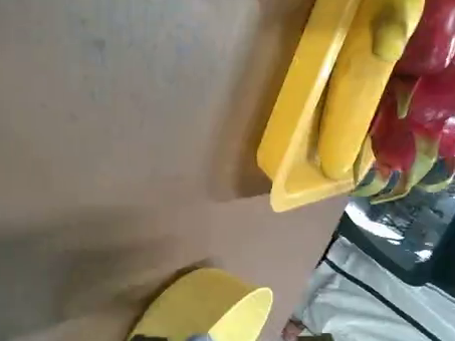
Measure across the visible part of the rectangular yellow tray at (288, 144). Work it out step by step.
True span ≈ 14.1 cm
Edge pixels: (307, 203), (314, 5)
Span in pixels = √((314 − 307)² + (203 − 5)²) = 198 px
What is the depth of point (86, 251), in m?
0.174
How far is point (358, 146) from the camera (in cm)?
31.9
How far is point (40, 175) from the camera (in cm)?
13.5
